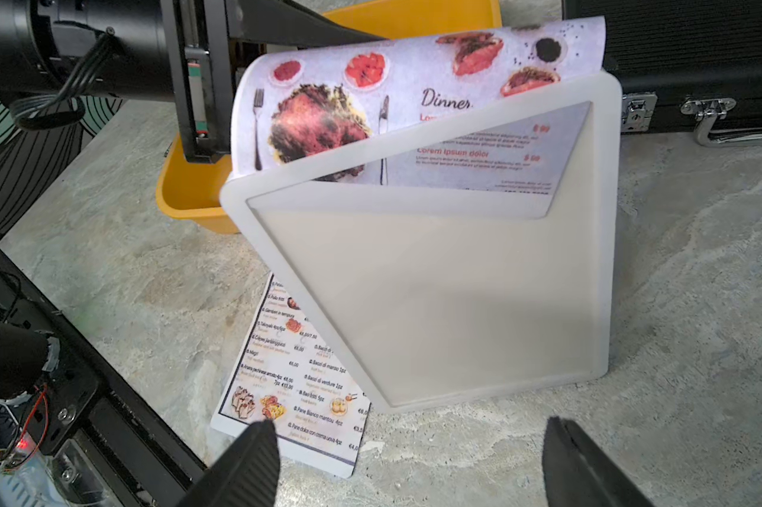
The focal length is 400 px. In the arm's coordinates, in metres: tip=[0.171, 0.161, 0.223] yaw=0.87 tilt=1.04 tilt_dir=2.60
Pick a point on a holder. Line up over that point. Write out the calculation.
Holder: pixel (437, 295)
Going straight down, the gripper lands at: (483, 469)
Offset right in the picture ≈ -0.006 m
Offset up in the picture ≈ 0.072 m
Picture right, in the arm's axes = (cos(yaw), sin(yaw)) = (cos(0.87), sin(0.87)) = (0.645, 0.764)
Picture up, in the arm's axes = (-sin(yaw), cos(yaw)) = (-0.764, 0.645)
Move = offset right × picture right + offset up × picture up = -0.006 × (0.645, 0.764) + 0.072 × (-0.764, 0.645) = (-0.059, 0.042) m
Target = tip + move = (0.171, 0.161) + (-0.059, 0.042) = (0.112, 0.203) m
Length of the move = √((-0.059)² + 0.042²) = 0.072 m
Lined up before the move (within 0.02 m)? 0.072 ≥ 0.02, so no
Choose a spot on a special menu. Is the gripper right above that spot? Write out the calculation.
Special menu: pixel (407, 81)
Going straight down, the gripper lands at: (483, 469)
Offset right in the picture ≈ 0.003 m
Offset up in the picture ≈ 0.115 m
Picture right, in the arm's axes = (cos(yaw), sin(yaw)) = (cos(0.87), sin(0.87)) = (0.645, 0.764)
Picture up, in the arm's axes = (-sin(yaw), cos(yaw)) = (-0.764, 0.645)
Move = offset right × picture right + offset up × picture up = 0.003 × (0.645, 0.764) + 0.115 × (-0.764, 0.645) = (-0.086, 0.076) m
Target = tip + move = (0.171, 0.161) + (-0.086, 0.076) = (0.085, 0.237) m
Length of the move = √((-0.086)² + 0.076²) = 0.115 m
Lined up (within 0.02 m)? 0.115 ≥ 0.02, so no
